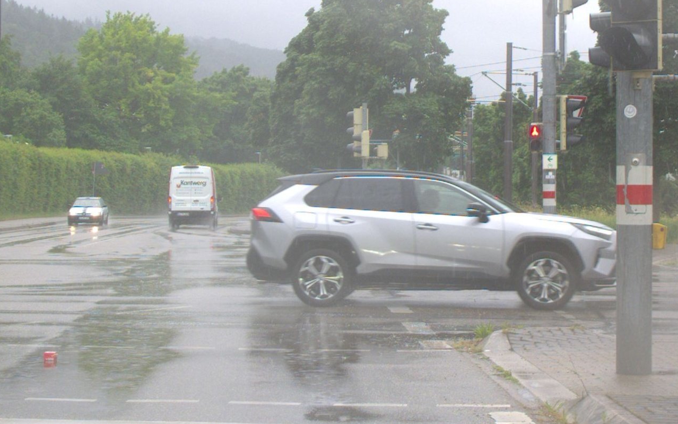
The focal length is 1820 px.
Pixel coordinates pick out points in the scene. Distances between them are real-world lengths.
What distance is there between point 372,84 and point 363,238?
37461 millimetres

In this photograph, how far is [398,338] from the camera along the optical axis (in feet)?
72.1

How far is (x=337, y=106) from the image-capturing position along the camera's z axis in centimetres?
5934

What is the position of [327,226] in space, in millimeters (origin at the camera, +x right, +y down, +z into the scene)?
(-139, 170, 22027)

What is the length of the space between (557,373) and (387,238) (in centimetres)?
767

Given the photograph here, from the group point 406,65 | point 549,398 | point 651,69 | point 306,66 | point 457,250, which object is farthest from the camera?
point 306,66

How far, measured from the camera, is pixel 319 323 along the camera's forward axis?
22029mm

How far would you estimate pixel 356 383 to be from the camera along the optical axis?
21925mm

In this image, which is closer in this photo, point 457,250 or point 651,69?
point 457,250

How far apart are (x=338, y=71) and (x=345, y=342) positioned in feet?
124

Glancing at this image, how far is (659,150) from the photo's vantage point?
171ft

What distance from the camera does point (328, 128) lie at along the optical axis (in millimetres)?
69853

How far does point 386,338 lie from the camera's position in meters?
22.0

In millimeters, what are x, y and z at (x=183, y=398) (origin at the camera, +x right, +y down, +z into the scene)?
(-1111, 1325, 13007)

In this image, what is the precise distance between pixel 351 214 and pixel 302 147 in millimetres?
48216

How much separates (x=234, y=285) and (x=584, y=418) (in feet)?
36.7

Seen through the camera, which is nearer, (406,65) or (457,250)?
(457,250)

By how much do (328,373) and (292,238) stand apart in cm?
169

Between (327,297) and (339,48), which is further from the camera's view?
(339,48)

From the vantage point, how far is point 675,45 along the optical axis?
51.5 meters

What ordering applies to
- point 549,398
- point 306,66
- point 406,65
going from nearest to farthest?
point 549,398 → point 406,65 → point 306,66

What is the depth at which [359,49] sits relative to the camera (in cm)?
5963

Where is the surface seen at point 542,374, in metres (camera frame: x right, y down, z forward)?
(1.61, 1.28, 14.45)
